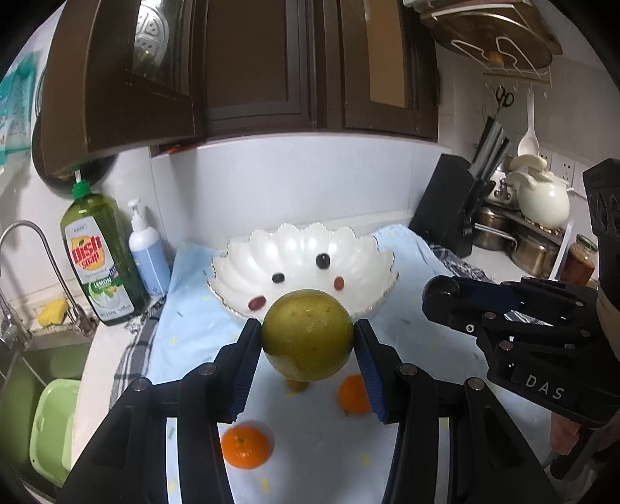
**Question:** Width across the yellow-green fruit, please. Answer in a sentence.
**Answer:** A gripper closing on the yellow-green fruit needs an opening of about 4.4 cm.

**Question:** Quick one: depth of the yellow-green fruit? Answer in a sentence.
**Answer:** The distance between the camera and the yellow-green fruit comes out to 9.9 cm.

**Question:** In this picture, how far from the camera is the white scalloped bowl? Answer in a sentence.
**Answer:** The white scalloped bowl has a depth from the camera of 46.7 cm.

